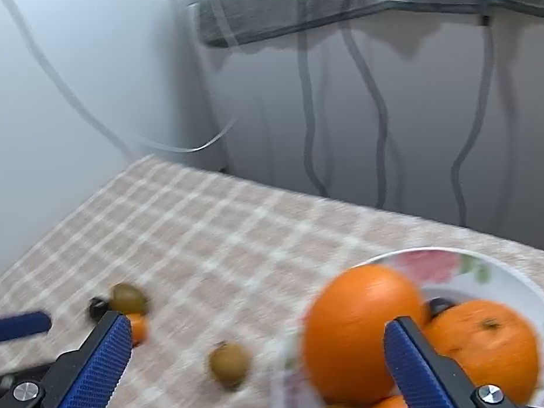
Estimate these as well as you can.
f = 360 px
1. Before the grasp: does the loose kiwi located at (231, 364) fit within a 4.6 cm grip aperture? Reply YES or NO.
YES
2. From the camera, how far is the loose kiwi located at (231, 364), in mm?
215
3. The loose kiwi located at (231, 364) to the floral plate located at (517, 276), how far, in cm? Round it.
20
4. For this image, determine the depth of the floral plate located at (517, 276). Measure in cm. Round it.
19
